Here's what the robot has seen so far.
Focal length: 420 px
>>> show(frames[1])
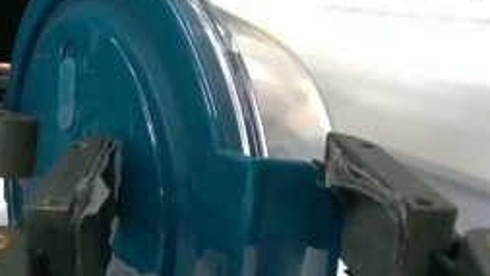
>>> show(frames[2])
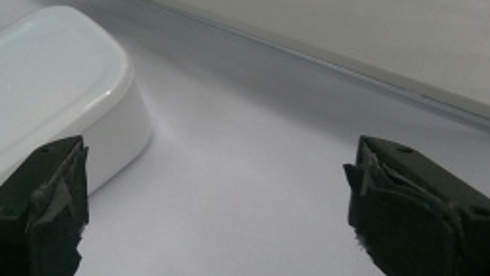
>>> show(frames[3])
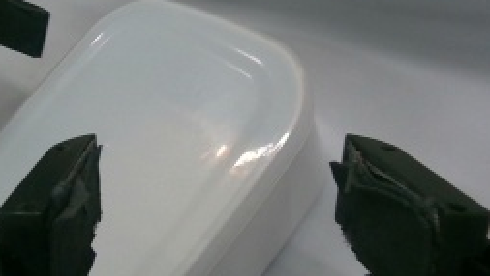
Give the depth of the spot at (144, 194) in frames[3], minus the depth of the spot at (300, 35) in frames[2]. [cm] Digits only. -15.7
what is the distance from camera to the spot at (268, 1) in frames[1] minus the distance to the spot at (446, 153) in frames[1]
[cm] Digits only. 17.9
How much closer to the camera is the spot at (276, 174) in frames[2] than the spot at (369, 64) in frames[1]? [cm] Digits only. 11.2
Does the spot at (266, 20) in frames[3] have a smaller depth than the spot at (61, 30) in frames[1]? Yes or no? No.
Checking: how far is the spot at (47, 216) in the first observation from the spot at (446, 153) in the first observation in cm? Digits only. 27.6
